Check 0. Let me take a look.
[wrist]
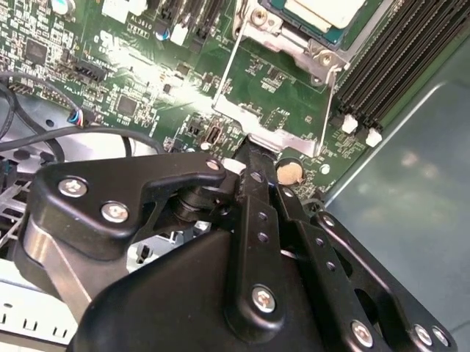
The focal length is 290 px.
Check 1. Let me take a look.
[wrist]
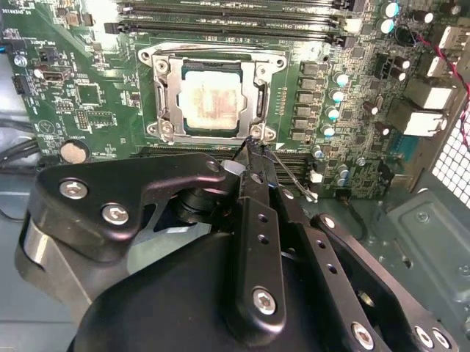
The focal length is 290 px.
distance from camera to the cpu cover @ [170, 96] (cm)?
Approximately 21 centimeters
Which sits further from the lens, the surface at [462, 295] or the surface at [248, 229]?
The surface at [462, 295]
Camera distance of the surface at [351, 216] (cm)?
Approximately 25 centimeters
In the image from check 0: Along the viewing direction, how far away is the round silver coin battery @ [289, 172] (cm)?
Approximately 21 centimeters
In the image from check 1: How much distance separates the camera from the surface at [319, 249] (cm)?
Approximately 9 centimeters
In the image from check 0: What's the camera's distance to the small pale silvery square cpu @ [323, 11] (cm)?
Approximately 15 centimeters
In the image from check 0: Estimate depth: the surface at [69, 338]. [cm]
Approximately 20 centimeters
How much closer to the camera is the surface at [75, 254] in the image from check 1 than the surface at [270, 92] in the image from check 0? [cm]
12 centimeters
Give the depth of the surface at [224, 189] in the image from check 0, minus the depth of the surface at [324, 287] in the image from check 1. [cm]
4 centimeters
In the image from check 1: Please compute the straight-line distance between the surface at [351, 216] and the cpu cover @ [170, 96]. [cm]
Approximately 18 centimeters
